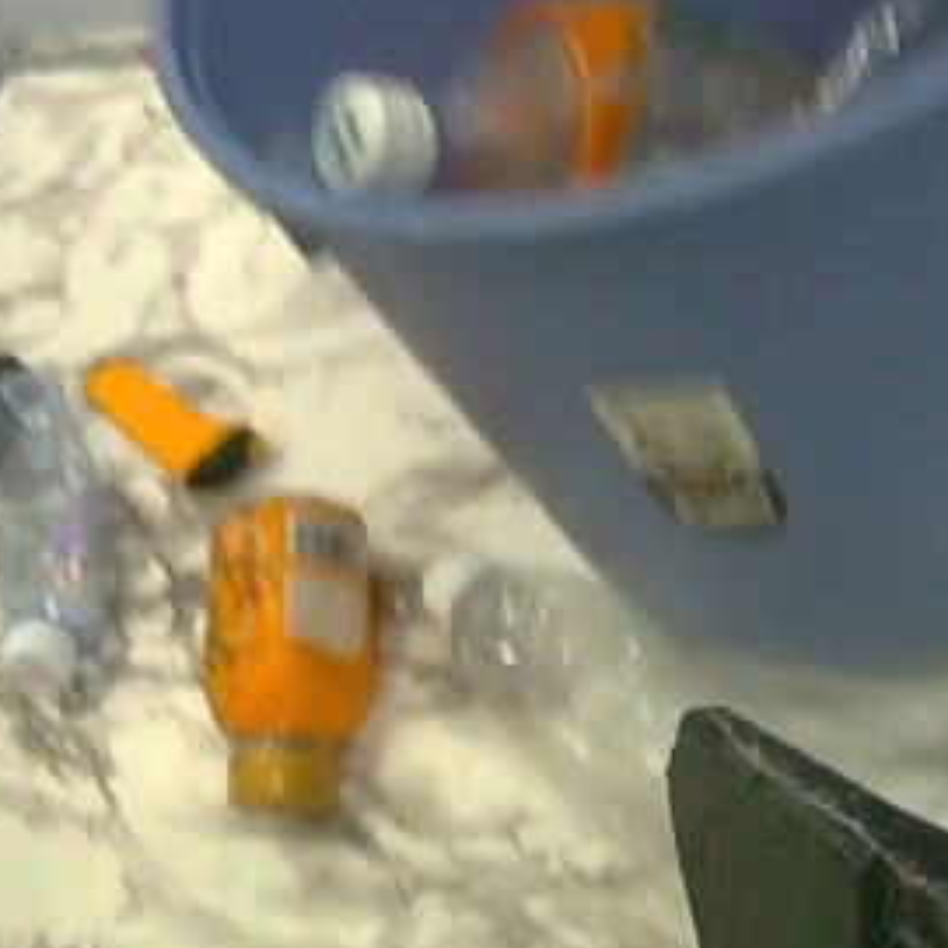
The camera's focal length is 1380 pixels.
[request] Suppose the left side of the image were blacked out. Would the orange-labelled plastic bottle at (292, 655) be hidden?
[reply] Yes
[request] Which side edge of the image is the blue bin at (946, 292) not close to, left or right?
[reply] Left
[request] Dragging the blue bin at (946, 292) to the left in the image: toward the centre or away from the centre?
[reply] Toward the centre
